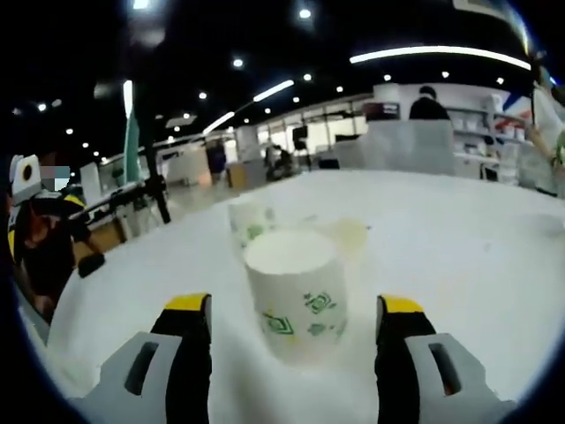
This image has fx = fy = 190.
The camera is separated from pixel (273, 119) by 5209 mm.
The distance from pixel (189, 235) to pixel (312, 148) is 5655 mm.
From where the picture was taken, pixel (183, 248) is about 310 mm away.
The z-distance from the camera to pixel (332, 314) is 91 mm.
